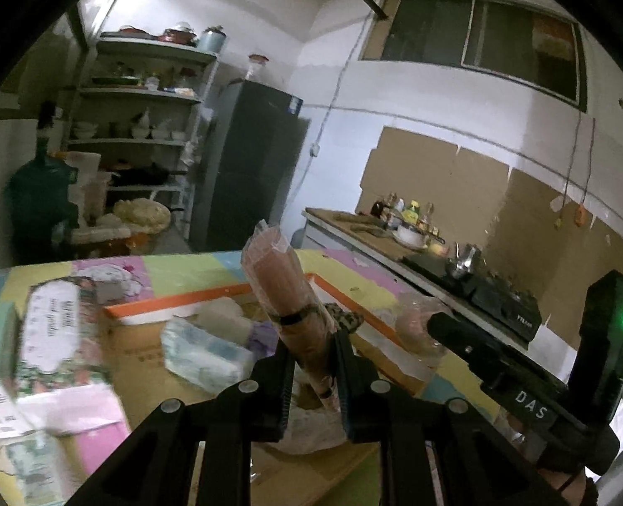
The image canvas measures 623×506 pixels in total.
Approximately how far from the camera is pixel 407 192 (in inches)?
58.42

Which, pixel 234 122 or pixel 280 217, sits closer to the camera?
pixel 234 122

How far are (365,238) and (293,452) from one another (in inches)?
40.08

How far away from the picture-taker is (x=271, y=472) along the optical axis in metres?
0.131

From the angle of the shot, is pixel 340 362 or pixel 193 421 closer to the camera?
pixel 193 421

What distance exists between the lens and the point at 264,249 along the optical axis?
83 millimetres

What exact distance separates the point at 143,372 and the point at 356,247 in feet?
3.353

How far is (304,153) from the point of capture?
6.978 ft

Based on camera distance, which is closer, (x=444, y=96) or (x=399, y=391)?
(x=399, y=391)

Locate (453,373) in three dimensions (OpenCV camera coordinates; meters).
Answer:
(0.202, 0.167, 0.293)

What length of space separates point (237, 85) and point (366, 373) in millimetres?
1999

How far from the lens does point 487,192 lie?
1.133 m

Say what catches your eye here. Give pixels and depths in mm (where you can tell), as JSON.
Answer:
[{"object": "bag", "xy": [414, 326], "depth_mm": 176}, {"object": "pink pack", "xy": [97, 422]}, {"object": "pale blue tissue pack", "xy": [206, 351], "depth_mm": 163}, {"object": "cardboard box", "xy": [218, 299]}, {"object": "patterned packet", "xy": [56, 334]}]

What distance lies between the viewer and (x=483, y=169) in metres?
1.134

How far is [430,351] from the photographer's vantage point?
165mm

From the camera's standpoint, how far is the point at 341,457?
6.13 inches

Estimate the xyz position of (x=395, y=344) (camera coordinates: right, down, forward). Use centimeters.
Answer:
(10.6, 11.5, 29.8)

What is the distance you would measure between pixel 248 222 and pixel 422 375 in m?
2.035
